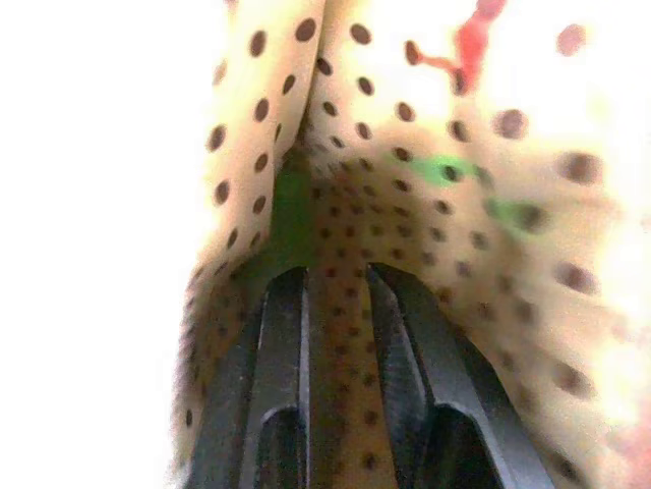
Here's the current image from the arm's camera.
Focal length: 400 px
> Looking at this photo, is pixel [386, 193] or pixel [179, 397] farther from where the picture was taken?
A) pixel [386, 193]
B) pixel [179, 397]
A
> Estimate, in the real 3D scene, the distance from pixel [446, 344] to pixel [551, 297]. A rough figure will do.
2 cm.
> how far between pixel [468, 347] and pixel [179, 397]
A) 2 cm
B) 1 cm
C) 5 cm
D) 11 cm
C
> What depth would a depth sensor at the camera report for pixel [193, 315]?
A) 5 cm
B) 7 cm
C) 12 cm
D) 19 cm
B
